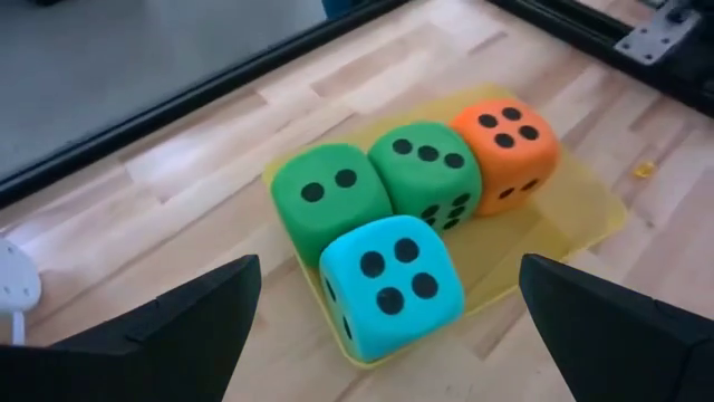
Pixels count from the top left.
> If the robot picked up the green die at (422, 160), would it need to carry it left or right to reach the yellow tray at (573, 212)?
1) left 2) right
2
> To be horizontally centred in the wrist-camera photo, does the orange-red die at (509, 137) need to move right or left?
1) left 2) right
1
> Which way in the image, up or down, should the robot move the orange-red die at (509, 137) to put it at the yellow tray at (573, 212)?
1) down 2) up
1
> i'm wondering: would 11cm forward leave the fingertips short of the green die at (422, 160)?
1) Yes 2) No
1
